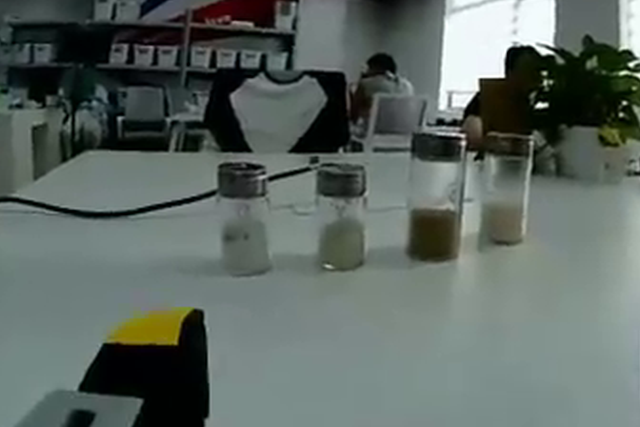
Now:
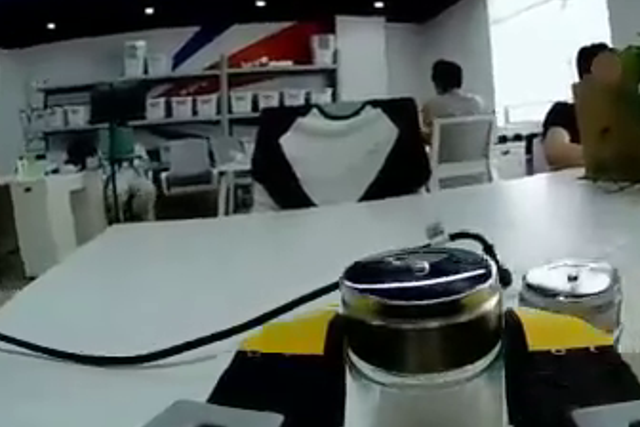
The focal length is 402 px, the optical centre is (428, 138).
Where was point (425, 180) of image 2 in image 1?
[345, 143]
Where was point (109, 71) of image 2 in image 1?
[78, 13]
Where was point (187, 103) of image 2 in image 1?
[149, 52]
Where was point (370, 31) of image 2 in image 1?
[332, 3]
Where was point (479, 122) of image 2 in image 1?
[414, 101]
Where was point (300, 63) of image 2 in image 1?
[260, 26]
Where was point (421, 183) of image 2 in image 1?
[341, 145]
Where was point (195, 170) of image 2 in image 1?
[149, 117]
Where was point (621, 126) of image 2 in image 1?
[510, 119]
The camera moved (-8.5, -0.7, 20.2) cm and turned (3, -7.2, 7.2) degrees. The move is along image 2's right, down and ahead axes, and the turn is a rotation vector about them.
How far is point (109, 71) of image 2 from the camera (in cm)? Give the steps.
In image 1: (78, 13)
Lens distortion: too large to triangulate
Depth by eye ≈ 370.1 cm
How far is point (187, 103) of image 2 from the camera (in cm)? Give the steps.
In image 1: (149, 52)
Lens distortion: too large to triangulate
Depth by eye ≈ 408.2 cm
